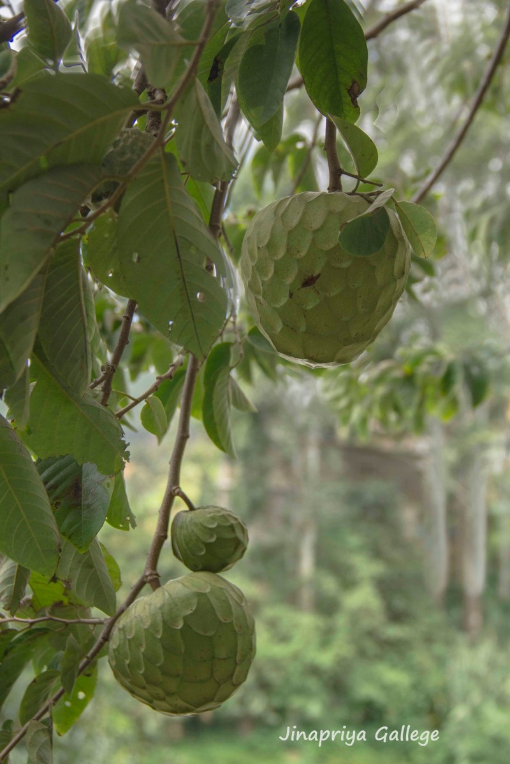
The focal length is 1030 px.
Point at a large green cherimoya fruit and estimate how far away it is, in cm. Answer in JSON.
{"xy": [319, 277], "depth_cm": 69.6}
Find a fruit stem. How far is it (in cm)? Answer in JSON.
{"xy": [333, 157], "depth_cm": 72.2}
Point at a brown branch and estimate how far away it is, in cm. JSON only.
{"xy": [171, 473], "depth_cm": 85.6}
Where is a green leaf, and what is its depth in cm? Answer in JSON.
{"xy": [171, 257], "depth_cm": 63.4}
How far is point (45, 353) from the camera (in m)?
0.64
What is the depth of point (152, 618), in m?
0.80
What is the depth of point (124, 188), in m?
0.60
